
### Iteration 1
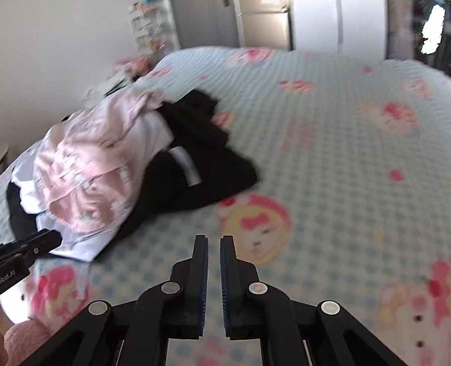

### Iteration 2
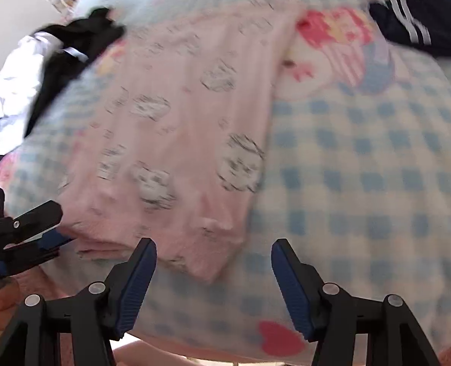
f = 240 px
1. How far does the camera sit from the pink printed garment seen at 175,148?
20.2 cm
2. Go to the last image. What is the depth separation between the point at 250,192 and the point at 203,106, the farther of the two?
5.0 cm
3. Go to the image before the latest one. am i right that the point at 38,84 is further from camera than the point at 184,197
Yep
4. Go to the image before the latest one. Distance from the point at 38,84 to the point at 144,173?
213.0 cm
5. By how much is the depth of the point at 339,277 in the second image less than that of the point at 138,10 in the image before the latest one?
192.7 cm
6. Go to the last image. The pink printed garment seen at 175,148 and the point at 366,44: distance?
23.8 cm
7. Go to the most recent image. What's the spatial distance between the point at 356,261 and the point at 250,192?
8.8 cm
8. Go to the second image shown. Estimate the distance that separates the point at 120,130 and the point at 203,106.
9.8 cm
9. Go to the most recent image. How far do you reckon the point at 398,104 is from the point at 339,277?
15.6 cm
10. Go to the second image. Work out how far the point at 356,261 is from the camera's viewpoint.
12.6 cm
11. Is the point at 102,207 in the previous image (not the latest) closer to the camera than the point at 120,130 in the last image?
Nope
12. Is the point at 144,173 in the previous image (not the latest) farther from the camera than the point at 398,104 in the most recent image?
Yep
